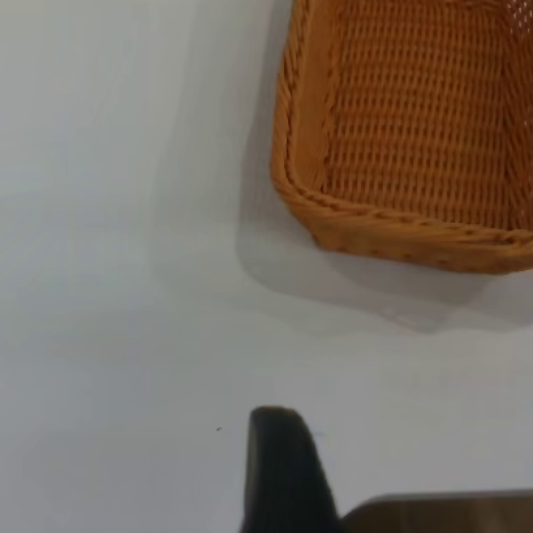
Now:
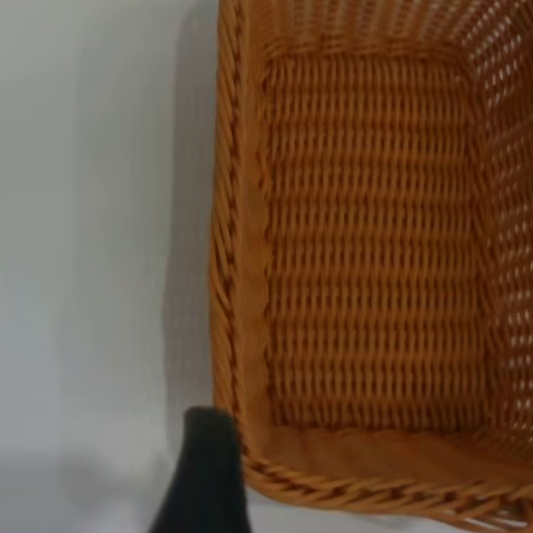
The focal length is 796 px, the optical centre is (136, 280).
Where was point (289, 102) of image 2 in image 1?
[359, 27]
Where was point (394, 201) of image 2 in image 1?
[438, 95]
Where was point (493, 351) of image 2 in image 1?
[515, 205]
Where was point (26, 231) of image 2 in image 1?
[143, 97]
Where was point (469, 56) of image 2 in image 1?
[507, 6]
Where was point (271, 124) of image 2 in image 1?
[343, 41]
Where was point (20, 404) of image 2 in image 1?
[123, 208]
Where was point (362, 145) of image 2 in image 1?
[415, 58]
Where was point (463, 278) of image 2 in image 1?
[493, 154]
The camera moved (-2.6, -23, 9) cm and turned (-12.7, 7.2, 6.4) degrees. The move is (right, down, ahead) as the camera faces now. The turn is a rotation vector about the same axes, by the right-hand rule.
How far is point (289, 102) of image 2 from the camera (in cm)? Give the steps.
Same point in image 1: (359, 27)
Lens distortion: small
Corrected for the turn = (359, 27) rotated by (12.7, -7.2, -6.4) degrees = (230, -196)
Shift in y = -196 − 102 = -298 px
Pixels from centre = -196 − 280 = -476 px
Depth = (focal length × move down − pixels from centre × move ahead) / shift = (796 × (-23) − (-476) × 9) / (-298) = (-18308 − (-4284)) / (-298) = -14024 / (-298) = 47.1 cm
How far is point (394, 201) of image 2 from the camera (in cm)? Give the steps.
Same point in image 1: (438, 95)
Lens distortion: small
Corrected for the turn = (438, 95) rotated by (12.7, -7.2, -6.4) degrees = (315, -122)
Shift in y = -122 − 201 = -323 px
Pixels from centre = -122 − 280 = -402 px
Depth = (focal length × move down − pixels from centre × move ahead) / shift = (796 × (-23) − (-402) × 9) / (-323) = (-18308 − (-3618)) / (-323) = -14690 / (-323) = 45.5 cm
